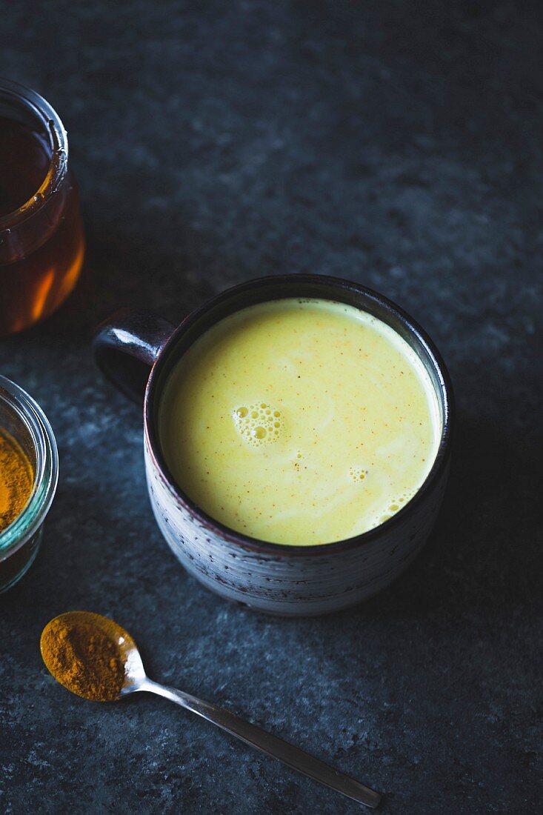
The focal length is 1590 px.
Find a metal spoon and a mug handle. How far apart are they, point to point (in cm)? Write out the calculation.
Metal spoon: at (227, 719), depth ≈ 51.6 cm
Mug handle: at (130, 349), depth ≈ 51.8 cm
Gap in the image plane ≈ 12.4 cm
Depth gap = 51.8 - 51.6 = 0.2 cm
Total distance = sqrt(gap in the image plane^2 + depth gap^2) = sqrt(12.4^2 + 0.2^2) = 12.4 cm
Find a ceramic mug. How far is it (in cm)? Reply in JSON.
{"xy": [240, 553], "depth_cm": 48.3}
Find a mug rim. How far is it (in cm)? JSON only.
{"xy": [266, 544], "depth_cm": 47.6}
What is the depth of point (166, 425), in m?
0.52
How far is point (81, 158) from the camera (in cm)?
61.9
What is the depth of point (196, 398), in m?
0.52
